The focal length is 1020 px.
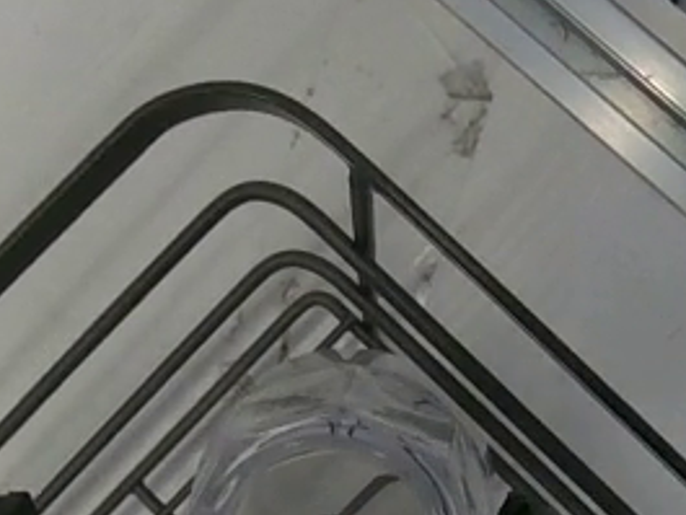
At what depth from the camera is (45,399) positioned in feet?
0.83

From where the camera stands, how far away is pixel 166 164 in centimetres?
25.7

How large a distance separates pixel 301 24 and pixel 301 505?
0.459 feet

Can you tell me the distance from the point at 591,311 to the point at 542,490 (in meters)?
0.04

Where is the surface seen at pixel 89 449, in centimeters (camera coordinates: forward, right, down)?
(24.9, -6.4, 4.8)

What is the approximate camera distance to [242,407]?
0.16m

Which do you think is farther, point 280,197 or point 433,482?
point 280,197

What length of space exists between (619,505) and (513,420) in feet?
0.11

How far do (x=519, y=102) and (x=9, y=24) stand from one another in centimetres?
13.1

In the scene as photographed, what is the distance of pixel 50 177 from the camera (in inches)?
10.29

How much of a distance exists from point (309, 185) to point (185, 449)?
7.1 centimetres

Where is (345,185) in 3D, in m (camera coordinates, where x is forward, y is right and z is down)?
(0.250, 0.000, -0.017)

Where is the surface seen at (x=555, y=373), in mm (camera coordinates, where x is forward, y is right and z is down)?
(239, 49, 27)

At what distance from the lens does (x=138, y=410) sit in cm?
24.8

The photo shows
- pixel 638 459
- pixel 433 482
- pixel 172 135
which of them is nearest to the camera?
pixel 433 482

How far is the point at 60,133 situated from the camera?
0.26m

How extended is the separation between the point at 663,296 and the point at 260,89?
0.340 ft

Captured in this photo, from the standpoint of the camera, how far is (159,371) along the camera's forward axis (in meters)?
0.25

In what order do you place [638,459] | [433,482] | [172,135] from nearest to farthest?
[433,482]
[638,459]
[172,135]

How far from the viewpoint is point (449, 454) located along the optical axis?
153 millimetres

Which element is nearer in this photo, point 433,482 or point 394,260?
point 433,482

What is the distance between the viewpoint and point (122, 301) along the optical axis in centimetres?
25.1
